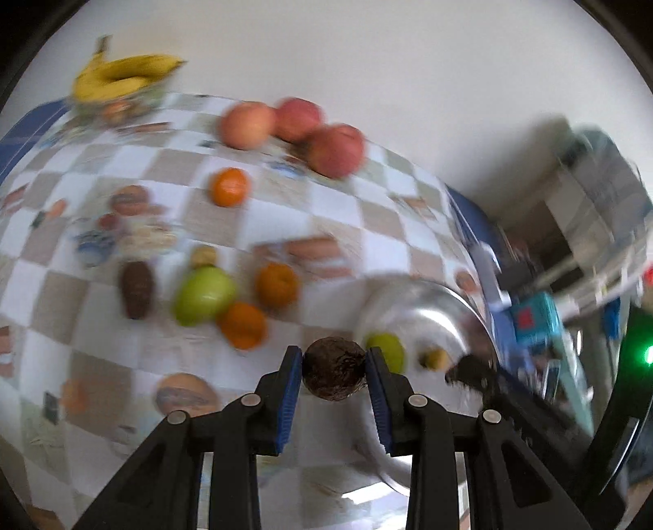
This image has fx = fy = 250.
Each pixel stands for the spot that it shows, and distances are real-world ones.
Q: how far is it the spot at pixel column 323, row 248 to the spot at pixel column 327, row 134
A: 6.3 inches.
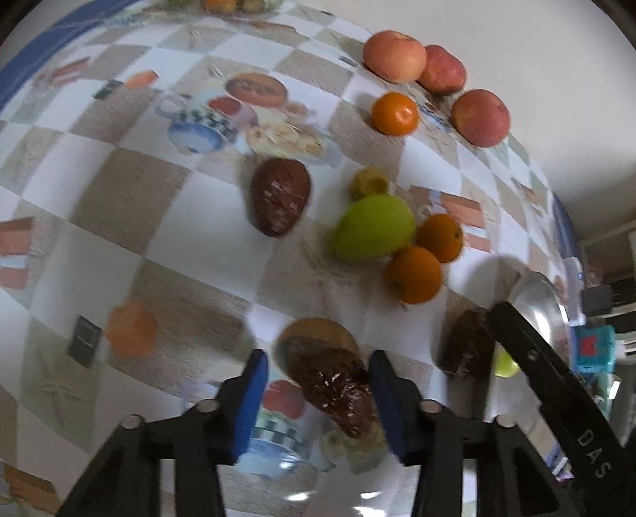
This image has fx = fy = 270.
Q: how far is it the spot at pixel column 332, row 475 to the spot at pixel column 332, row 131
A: 9.5 inches.
